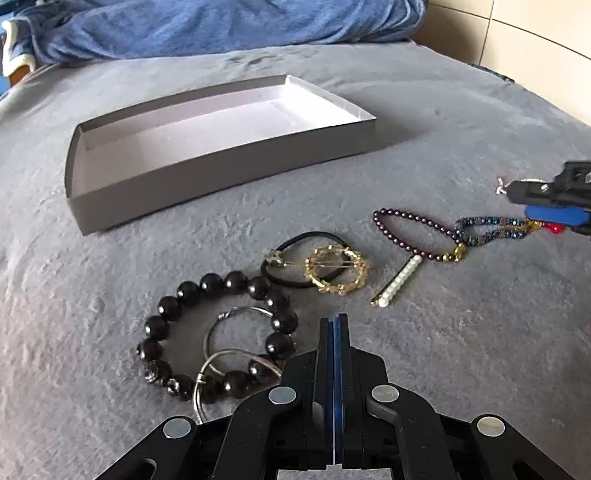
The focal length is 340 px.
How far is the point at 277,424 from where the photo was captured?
0.230 ft

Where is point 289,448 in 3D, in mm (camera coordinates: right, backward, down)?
(-2, -65, 46)

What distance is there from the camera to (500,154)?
36.5 cm

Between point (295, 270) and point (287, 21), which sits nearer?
point (295, 270)

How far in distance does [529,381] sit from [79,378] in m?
0.252

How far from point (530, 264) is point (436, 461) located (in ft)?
0.745

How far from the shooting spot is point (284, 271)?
21.2cm

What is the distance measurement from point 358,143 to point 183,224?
186mm

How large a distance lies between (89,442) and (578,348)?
0.959ft

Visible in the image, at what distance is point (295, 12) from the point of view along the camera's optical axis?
2.908ft

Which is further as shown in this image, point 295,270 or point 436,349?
point 295,270

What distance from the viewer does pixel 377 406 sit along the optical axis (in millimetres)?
71

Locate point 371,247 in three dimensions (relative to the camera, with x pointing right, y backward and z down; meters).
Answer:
(0.052, -0.231, 0.005)

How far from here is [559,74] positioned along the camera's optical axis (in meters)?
0.918

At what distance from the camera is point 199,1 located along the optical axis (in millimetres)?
807

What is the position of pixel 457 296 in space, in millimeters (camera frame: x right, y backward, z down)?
(102, -196, 36)

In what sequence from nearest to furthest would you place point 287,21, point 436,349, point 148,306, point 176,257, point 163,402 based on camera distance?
point 163,402
point 436,349
point 148,306
point 176,257
point 287,21

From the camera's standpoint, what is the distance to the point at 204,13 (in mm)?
811

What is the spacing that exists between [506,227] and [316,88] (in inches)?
11.06

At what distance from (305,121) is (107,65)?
727 millimetres

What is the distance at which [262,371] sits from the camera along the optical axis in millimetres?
151

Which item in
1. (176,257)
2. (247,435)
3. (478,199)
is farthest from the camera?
(478,199)

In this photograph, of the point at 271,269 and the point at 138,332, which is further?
the point at 271,269
